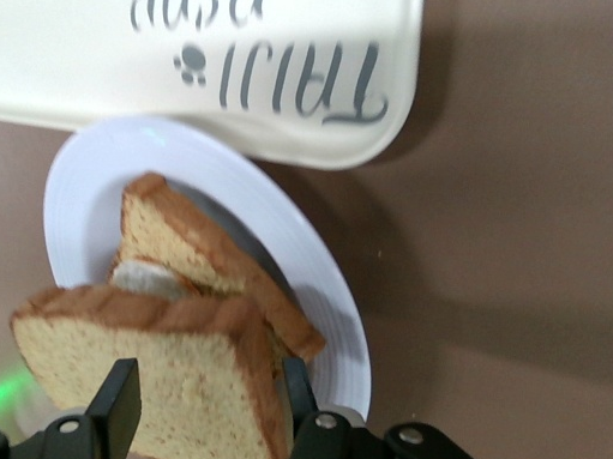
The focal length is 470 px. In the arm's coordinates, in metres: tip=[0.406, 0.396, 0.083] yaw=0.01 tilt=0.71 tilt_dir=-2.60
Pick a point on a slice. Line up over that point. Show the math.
Slice: pixel (211, 411)
Spot straight below the gripper: (251, 337)
Error right in the image ≈ -0.015 m
Error up in the image ≈ -0.044 m
Image right, in the arm's axes = (cos(yaw), sin(yaw)) = (cos(0.01), sin(0.01)) = (1.000, 0.010)
Image up, in the arm's axes = (-sin(yaw), cos(yaw)) = (-0.010, 1.000)
Move = error right * image right + error up * image up = -0.015 * (1.000, 0.010) + (-0.044) * (-0.010, 1.000) = (-0.015, -0.044) m
Target = tip + move = (0.406, 0.396) + (-0.015, -0.044) = (0.391, 0.352) m
Length of the move = sqrt((-0.015)^2 + (-0.044)^2) = 0.046 m
Lined up to begin with (within 0.02 m)? 0.046 >= 0.02, so no
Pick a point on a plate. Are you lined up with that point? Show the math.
Plate: pixel (106, 155)
Spot straight below the gripper: (251, 337)
Error right in the image ≈ -0.110 m
Error up in the image ≈ 0.046 m
Image right, in the arm's axes = (cos(yaw), sin(yaw)) = (cos(0.01), sin(0.01)) = (1.000, 0.010)
Image up, in the arm's axes = (-sin(yaw), cos(yaw)) = (-0.010, 1.000)
Move = error right * image right + error up * image up = -0.110 * (1.000, 0.010) + 0.046 * (-0.010, 1.000) = (-0.110, 0.045) m
Target = tip + move = (0.406, 0.396) + (-0.110, 0.045) = (0.296, 0.441) m
Length of the move = sqrt((-0.110)^2 + 0.045^2) = 0.119 m
Lined up (within 0.02 m)? 0.119 >= 0.02, so no
